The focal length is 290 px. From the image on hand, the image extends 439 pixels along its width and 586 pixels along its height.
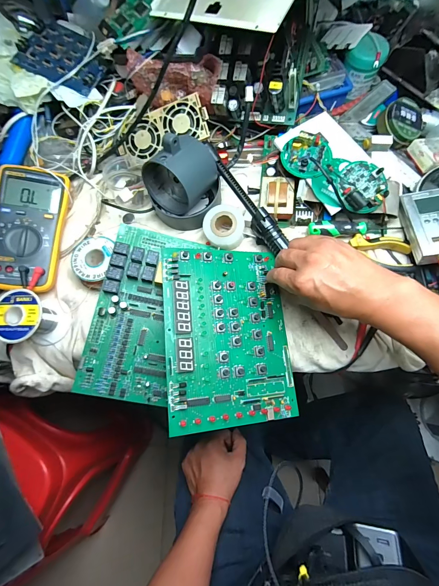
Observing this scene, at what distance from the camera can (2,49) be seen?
1.419 feet

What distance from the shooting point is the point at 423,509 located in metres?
0.459

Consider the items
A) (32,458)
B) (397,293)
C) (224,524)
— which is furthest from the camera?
(32,458)

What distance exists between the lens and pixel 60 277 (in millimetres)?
425

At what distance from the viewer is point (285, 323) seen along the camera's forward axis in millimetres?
398

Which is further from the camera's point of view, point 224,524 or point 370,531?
point 224,524

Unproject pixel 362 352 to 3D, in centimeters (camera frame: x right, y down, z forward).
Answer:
(18.5, 7.6, 37.0)

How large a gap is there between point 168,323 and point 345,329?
238mm

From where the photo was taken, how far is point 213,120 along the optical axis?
1.534 ft

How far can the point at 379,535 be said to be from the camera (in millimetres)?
342

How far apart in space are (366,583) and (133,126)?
64.2 cm

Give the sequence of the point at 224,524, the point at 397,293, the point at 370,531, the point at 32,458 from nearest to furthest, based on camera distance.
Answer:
the point at 397,293
the point at 370,531
the point at 224,524
the point at 32,458

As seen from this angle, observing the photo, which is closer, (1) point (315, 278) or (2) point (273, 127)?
(1) point (315, 278)

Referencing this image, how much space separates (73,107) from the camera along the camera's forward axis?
432 mm

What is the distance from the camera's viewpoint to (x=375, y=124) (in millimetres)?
466

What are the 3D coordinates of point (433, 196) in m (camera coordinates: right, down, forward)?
(0.290, -0.131, 0.390)

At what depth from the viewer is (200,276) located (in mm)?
367

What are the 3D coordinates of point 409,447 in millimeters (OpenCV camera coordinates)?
(335, 271, 505)

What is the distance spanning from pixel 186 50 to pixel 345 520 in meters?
0.662

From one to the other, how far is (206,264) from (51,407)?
0.878 m

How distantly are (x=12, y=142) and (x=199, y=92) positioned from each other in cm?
29.8

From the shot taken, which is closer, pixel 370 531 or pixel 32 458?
pixel 370 531

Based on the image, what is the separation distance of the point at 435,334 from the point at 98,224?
45.6cm
